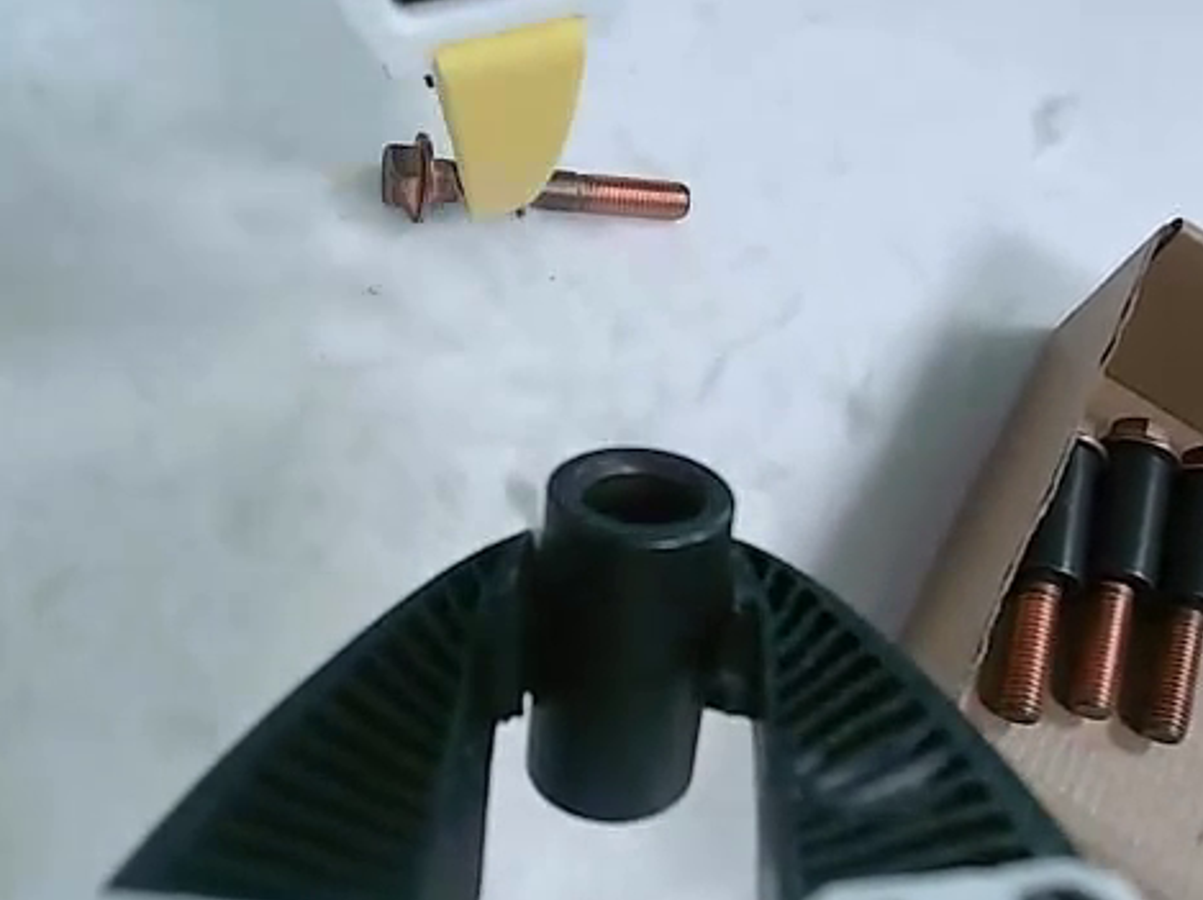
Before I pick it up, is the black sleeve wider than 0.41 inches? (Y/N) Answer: Y
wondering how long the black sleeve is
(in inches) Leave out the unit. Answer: 1.7
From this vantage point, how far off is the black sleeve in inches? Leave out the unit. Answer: 4.8
